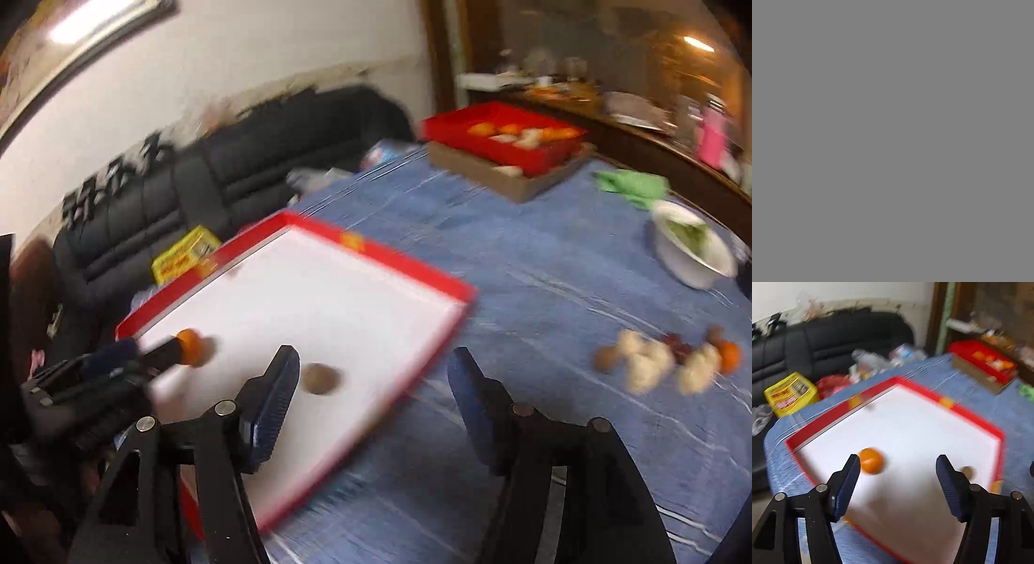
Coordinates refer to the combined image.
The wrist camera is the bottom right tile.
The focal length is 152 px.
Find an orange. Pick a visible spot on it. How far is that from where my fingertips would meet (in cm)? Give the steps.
Where the fingertips would meet: pixel (895, 458), depth ≈ 13.1 cm
Orange: pixel (871, 460), depth ≈ 16.5 cm
Ahead = object depth - fingertip depth = 16.5 - 13.1 = 3.4 cm
Right of the fingertips ≈ -2.6 cm
Down from the fingertips ≈ 1.2 cm
Straight-line distance = sqrt(ahead^2 + right^2 + down^2) = sqrt(3.4^2 + (-2.6)^2 + 1.2^2) = 4.4 cm
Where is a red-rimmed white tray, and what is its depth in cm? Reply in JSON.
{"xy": [968, 414], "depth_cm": 27.0}
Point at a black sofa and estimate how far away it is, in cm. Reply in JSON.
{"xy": [771, 362], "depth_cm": 68.9}
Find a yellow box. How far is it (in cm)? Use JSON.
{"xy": [790, 393], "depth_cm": 63.1}
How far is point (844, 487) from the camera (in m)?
0.08
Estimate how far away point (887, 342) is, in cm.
111.1
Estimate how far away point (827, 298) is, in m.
0.82
